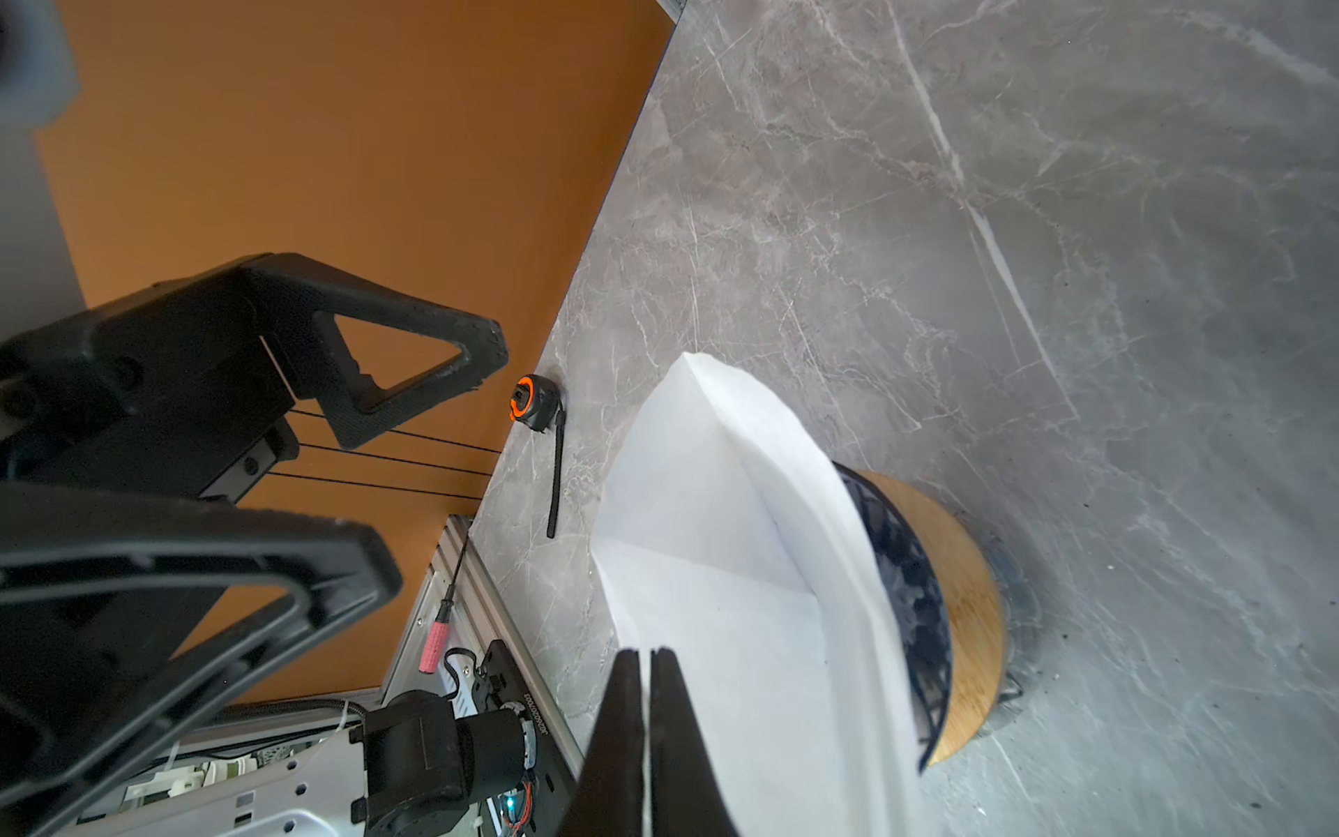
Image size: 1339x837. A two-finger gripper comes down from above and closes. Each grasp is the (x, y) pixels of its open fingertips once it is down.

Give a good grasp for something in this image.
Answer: [[534, 437], [552, 372]]

